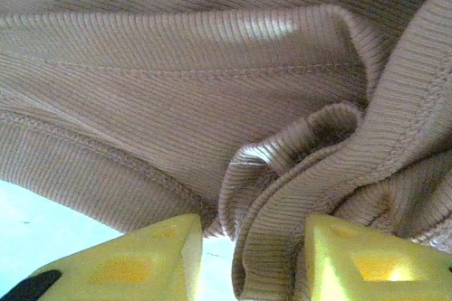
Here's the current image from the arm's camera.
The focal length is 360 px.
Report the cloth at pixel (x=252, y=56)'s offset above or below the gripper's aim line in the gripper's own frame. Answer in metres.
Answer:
0.041 m up
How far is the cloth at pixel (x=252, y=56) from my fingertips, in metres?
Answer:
~0.047 m
